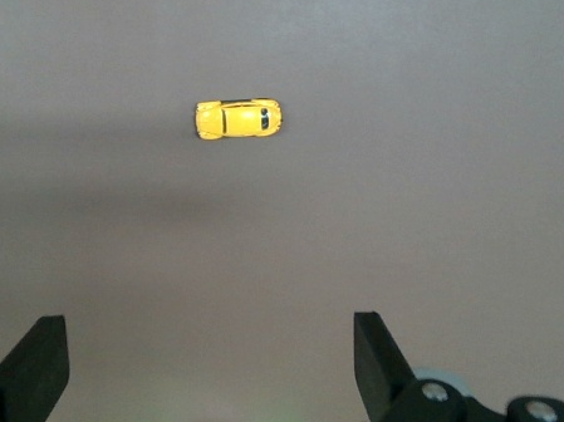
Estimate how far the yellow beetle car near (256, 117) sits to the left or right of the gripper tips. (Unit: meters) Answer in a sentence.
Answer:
Taken left-right from the claw, the yellow beetle car near (256, 117) is located 0.030 m to the right.
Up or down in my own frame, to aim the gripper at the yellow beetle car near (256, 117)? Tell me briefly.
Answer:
Move up.
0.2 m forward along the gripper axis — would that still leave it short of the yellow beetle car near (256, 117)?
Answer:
Yes
